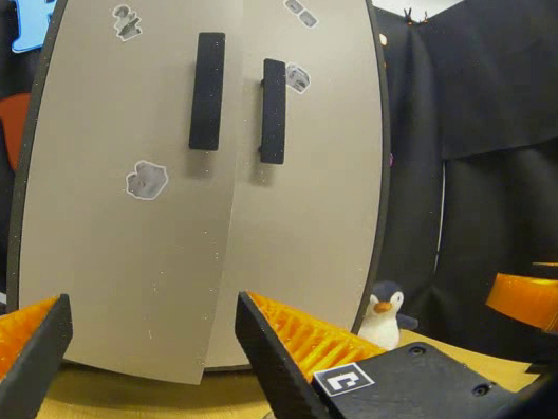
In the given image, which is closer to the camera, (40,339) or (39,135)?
(40,339)

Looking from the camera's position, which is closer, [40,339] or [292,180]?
[40,339]

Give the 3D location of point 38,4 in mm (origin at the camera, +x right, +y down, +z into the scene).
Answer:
(-702, -715, 678)

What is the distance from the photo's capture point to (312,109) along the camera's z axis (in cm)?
45.4

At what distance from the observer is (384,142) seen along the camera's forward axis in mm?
508

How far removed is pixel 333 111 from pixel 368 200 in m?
0.154

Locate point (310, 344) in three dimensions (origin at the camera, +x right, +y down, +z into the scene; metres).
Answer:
(0.015, 0.056, 0.118)

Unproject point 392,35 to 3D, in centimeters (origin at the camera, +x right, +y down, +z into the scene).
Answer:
(50.3, -70.7, 112.8)

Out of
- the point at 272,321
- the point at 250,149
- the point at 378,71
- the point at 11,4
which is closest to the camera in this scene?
the point at 272,321

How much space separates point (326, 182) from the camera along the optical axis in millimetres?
470

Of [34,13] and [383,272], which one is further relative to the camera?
[383,272]

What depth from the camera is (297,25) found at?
44.0cm

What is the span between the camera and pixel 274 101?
1.372 feet

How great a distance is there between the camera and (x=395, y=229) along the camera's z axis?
1169mm

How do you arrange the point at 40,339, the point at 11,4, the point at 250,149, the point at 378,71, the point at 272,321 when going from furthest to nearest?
the point at 11,4
the point at 378,71
the point at 250,149
the point at 272,321
the point at 40,339

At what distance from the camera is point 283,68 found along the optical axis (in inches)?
16.61

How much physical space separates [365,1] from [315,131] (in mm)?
307

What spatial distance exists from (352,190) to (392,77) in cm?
89.1

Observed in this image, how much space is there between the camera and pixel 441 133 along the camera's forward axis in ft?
3.857

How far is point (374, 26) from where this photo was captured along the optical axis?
497 mm

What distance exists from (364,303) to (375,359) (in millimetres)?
444

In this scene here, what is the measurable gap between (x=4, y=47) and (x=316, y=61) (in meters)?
0.940

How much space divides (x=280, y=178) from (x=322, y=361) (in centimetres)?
35.2
